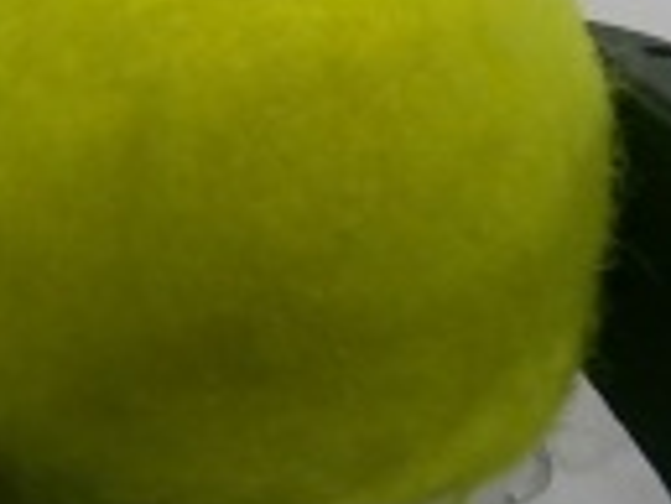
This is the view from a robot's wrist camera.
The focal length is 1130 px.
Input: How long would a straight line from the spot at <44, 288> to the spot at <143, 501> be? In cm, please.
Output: approx. 1.4 cm
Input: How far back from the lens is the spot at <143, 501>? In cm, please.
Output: approx. 6.4 cm
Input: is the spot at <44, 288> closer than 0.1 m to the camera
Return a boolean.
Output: true
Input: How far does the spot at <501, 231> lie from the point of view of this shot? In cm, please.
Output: approx. 6.6 cm
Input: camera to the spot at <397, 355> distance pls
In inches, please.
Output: approx. 2.5 in
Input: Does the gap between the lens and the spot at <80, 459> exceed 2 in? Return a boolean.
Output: true
